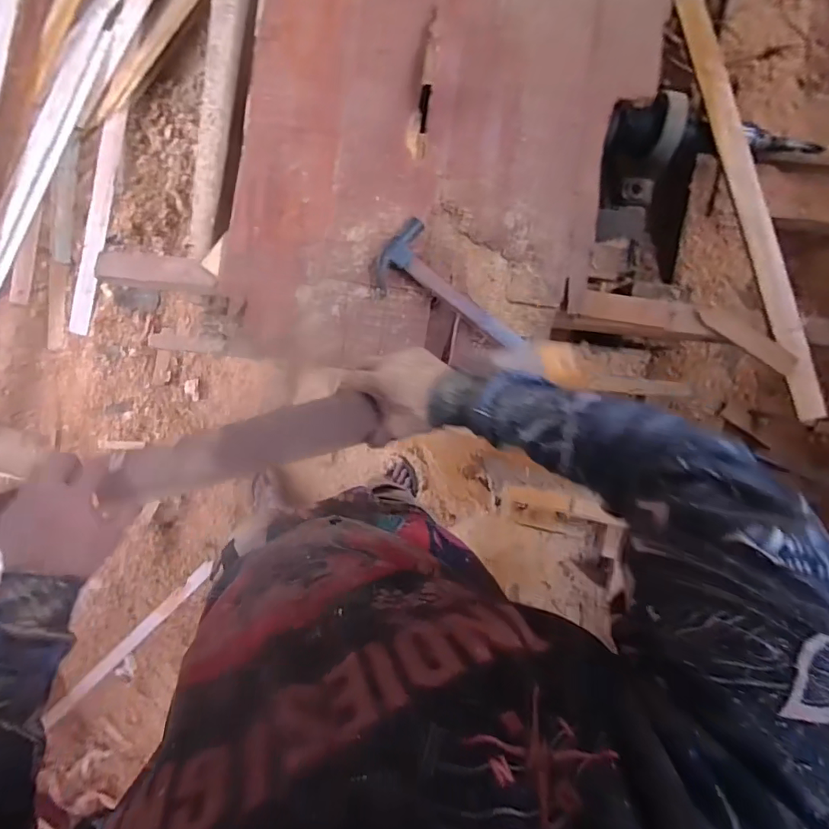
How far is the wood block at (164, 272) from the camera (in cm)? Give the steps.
Edges: (96, 265), (217, 280)
Real size ≈ 21.0 cm
Size in pixels = √((217 - 96)² + (280 - 265)²) = 122 px
Focal length ≈ 490 px
Depth = focal length × real size / size in pixels = 490 × 21.0 / 122 = 84.3 cm
